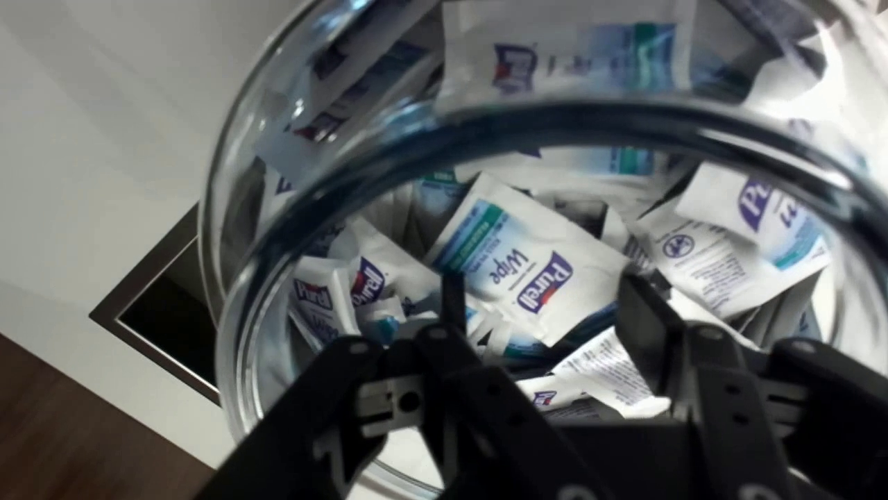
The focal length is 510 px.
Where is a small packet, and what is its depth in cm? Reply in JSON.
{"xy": [319, 296], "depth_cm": 16.1}
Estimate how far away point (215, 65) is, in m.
0.332
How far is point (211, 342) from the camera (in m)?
0.460
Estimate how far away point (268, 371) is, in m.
0.129
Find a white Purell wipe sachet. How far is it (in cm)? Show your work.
Location: (541, 269)
Edges: (454, 215), (598, 309)
Span in pixels = sqrt((598 - 454)**2 + (309 - 215)**2) = 172 px
Actual span ~ 5.8 cm
Depth = focal length * actual span / span in pixels = 510 * 5.8 / 172 = 17.2 cm
